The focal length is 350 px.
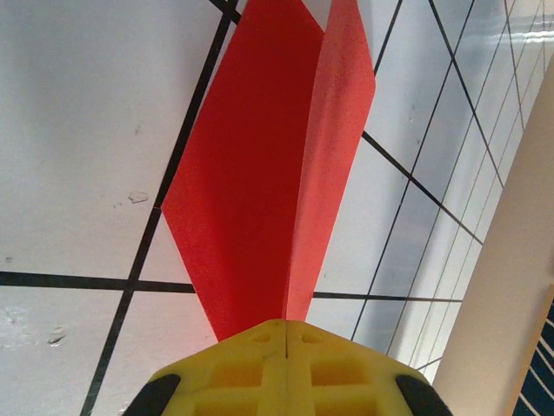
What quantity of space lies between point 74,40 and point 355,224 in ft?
0.588

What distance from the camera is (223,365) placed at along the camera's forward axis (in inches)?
2.80

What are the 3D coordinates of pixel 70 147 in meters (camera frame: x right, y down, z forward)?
(-0.057, -0.017, 0.093)

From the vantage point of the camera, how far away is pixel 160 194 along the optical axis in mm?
117

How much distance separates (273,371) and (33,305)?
7.6 centimetres

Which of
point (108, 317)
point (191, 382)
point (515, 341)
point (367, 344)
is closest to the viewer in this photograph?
point (191, 382)

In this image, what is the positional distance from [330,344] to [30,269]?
0.083 meters

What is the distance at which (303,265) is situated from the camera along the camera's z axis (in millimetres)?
191

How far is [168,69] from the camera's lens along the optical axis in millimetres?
107

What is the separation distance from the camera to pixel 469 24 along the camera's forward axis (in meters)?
0.276

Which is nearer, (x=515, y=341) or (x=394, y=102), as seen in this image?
(x=394, y=102)

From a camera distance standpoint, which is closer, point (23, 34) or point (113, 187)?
point (23, 34)

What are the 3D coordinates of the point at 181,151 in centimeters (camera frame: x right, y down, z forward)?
(-3.3, -1.9, 11.8)

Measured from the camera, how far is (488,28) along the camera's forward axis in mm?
311

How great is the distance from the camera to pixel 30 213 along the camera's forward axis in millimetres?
90

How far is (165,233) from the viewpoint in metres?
0.122

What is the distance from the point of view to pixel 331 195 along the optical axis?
193 millimetres

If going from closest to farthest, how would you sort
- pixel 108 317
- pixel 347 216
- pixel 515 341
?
1. pixel 108 317
2. pixel 347 216
3. pixel 515 341

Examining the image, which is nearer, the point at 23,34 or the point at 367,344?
the point at 23,34

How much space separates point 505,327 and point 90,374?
2.196ft

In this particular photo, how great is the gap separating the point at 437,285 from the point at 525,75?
1.046ft

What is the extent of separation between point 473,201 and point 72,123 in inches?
18.49

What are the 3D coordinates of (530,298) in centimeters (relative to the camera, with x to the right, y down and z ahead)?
(42.6, 15.1, 57.2)
